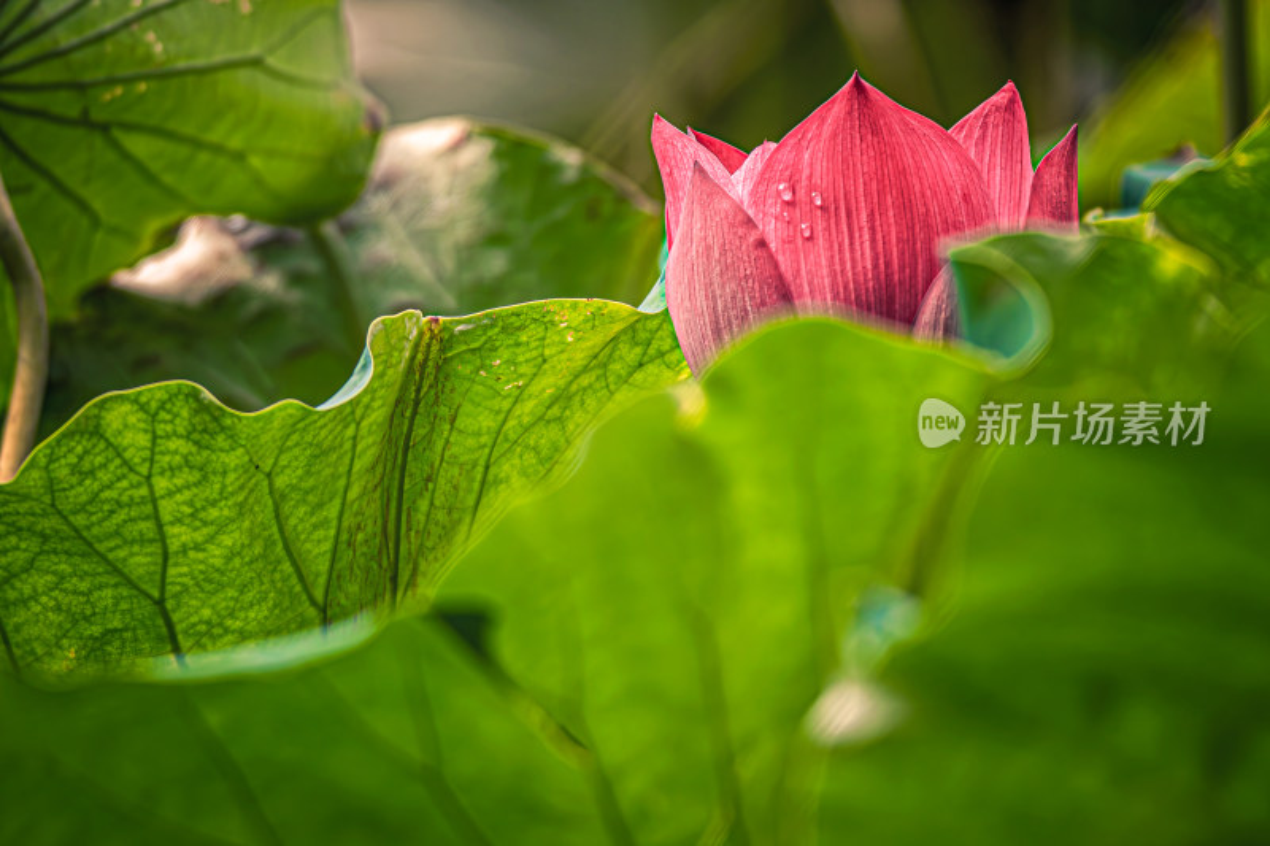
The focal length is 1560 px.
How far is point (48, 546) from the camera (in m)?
0.512
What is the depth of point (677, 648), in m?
0.374
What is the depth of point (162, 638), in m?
0.523
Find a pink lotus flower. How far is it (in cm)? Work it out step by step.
Position in the image: (846, 213)
Edge pixels: (672, 254), (1075, 159)
Apparent size = √((1075 - 672)² + (254 - 159)²) = 414 px
True size ≈ 12.6 cm
Depth = focal length × true size / apparent size = 1560 × 12.6 / 414 = 47.5 cm
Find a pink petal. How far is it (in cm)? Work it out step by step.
Position in the image: (867, 202)
Edge pixels: (794, 300), (931, 123)
Apparent size = √((931 - 794)² + (300 - 123)²) = 224 px
True size ≈ 6.8 cm
Depth = focal length × true size / apparent size = 1560 × 6.8 / 224 = 47.4 cm
